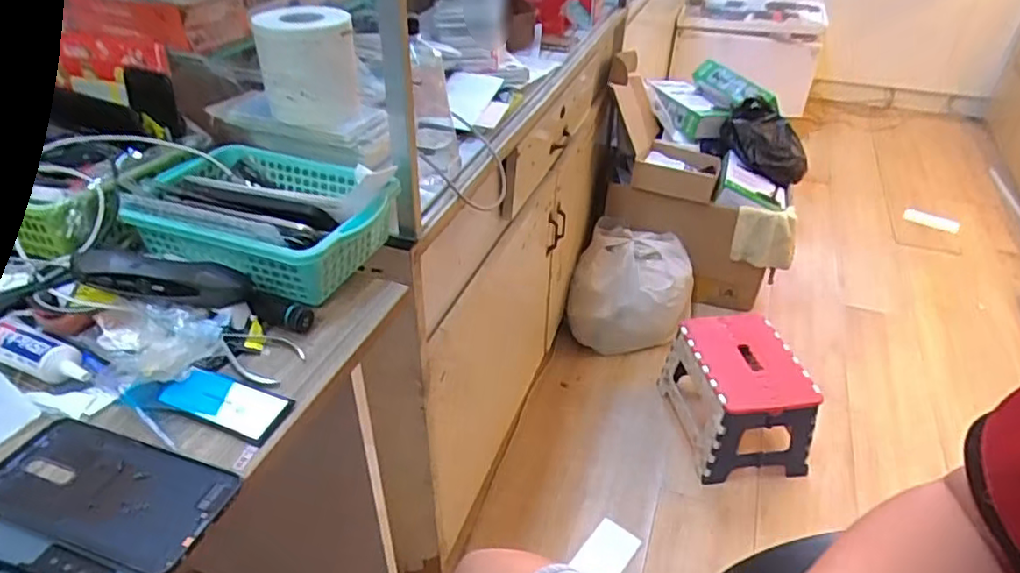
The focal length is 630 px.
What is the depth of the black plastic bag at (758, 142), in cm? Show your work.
Edge pixels: (731, 110), (803, 178)
Physical span across the line of sight ≈ 26.8 cm
Span in pixels = √((803 - 731)² + (178 - 110)²) = 99 px
Depth = focal length × physical span / span in pixels = 630 × 26.8 / 99 = 170.5 cm
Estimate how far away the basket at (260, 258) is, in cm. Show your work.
Edge pixels: (122, 193), (373, 254)
Physical span across the line of sight ≈ 25.3 cm
Span in pixels = √((373 - 122)² + (254 - 193)²) = 258 px
Depth = focal length × physical span / span in pixels = 630 × 25.3 / 258 = 61.8 cm
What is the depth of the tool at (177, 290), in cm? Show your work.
Edge pixels: (72, 258), (312, 310)
Physical span across the line of sight ≈ 20.8 cm
Span in pixels = √((312 - 72)² + (310 - 258)²) = 246 px
Depth = focal length × physical span / span in pixels = 630 × 20.8 / 246 = 53.3 cm
